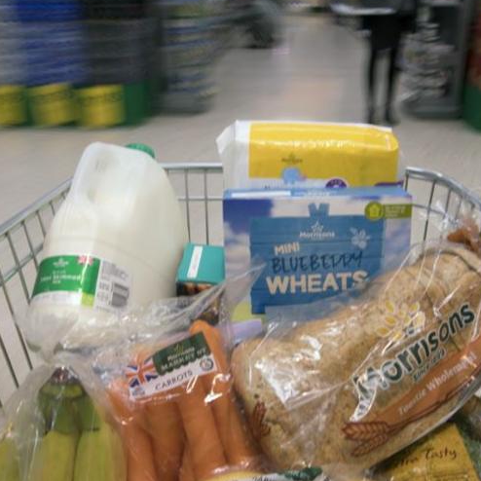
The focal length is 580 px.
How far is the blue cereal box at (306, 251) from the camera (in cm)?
76.8
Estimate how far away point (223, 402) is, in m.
0.640
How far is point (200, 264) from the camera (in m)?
0.866
